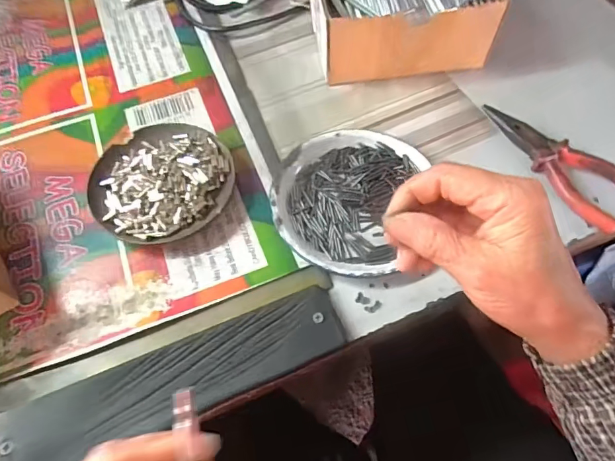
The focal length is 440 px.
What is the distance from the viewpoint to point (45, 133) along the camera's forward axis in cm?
40.4

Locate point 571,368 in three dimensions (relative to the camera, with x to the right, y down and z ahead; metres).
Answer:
(0.141, 0.074, 0.236)

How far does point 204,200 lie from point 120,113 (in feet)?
0.480

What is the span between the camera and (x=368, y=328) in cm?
31.5

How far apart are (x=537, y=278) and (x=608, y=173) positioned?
0.202m

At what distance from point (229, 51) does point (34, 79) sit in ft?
0.638

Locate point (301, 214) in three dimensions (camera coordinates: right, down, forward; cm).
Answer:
(-0.5, -1.2, 35.2)

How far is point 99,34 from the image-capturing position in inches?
18.59

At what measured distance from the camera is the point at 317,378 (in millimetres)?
967

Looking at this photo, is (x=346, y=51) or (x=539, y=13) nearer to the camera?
(x=346, y=51)

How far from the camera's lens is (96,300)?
32.4 centimetres

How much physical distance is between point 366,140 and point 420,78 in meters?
0.103

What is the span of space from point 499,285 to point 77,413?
10.60 inches

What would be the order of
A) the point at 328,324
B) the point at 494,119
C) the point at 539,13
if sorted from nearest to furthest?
1. the point at 328,324
2. the point at 494,119
3. the point at 539,13

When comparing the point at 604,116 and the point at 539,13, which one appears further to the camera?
the point at 539,13

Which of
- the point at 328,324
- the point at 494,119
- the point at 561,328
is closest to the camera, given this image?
the point at 561,328

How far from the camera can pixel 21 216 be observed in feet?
1.184

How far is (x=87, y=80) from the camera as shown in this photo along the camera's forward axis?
0.437 metres

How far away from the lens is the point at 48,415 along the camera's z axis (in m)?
0.286

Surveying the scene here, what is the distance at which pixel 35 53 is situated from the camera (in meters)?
0.458

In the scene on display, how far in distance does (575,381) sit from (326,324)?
5.83 inches

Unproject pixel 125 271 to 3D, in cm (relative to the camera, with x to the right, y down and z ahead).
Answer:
(-13.8, 3.1, 33.7)

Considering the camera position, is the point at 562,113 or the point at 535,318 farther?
the point at 562,113
